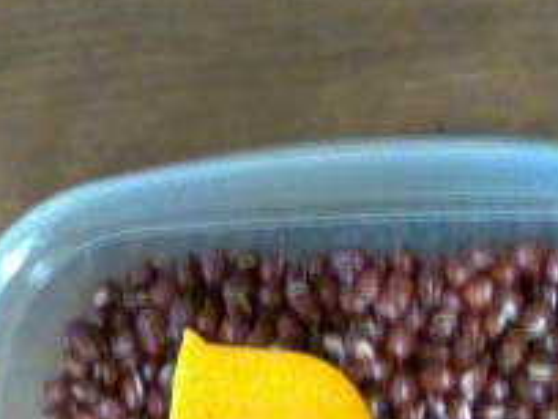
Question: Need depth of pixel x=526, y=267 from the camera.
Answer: 18.0 cm

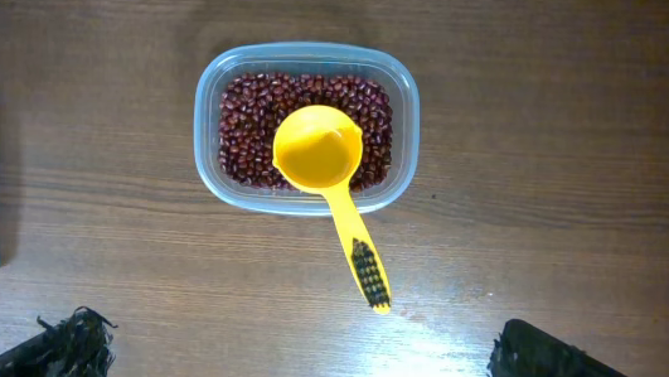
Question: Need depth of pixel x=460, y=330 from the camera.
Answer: 38.6 cm

